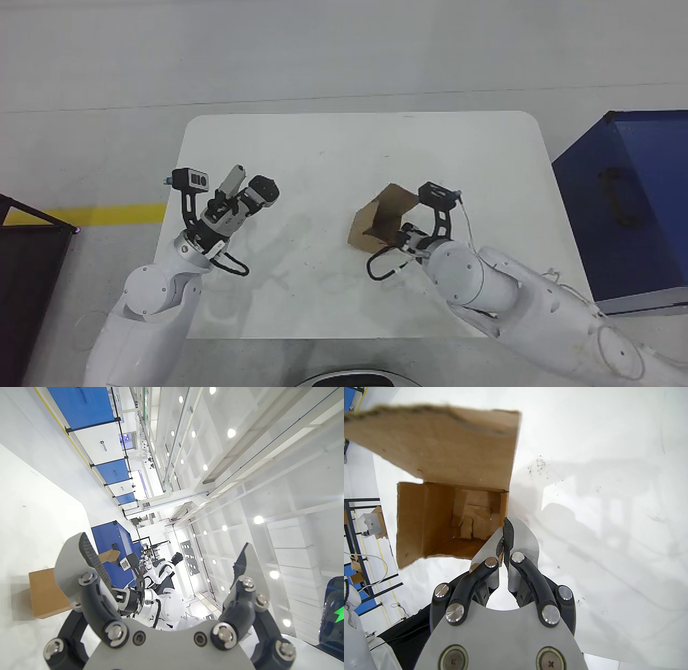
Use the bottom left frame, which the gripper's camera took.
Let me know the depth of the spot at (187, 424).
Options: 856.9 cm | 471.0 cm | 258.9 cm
471.0 cm

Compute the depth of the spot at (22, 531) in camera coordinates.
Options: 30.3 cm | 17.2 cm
30.3 cm

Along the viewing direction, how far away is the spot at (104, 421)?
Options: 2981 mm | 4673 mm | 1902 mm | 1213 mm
2981 mm

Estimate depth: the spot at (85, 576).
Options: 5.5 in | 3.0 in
3.0 in

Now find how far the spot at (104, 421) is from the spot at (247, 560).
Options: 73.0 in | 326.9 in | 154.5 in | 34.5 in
154.5 in

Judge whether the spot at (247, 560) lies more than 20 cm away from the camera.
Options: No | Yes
No

